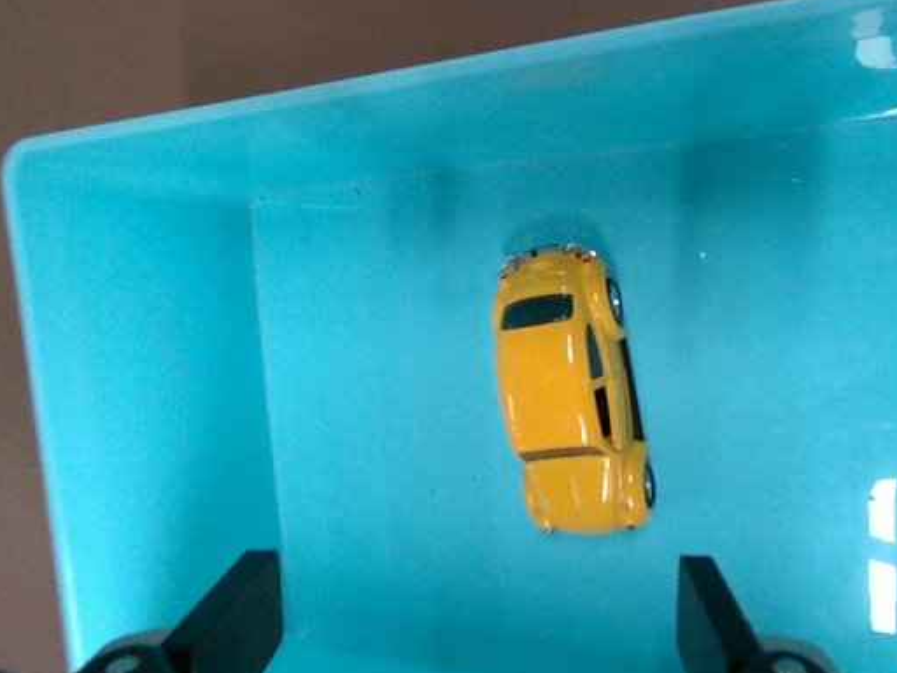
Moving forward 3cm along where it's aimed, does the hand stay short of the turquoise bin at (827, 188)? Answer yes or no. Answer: Yes.
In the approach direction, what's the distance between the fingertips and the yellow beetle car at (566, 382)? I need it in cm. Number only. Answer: 6.8
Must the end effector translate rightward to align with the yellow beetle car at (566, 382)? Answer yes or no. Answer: Yes.
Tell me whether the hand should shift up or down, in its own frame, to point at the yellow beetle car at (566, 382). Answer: up
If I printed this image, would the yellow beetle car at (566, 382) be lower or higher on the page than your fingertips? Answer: Higher.
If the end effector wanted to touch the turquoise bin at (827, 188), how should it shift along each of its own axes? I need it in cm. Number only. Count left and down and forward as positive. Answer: (-11.1, -9.7, 7.2)
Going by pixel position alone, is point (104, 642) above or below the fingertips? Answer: Below.
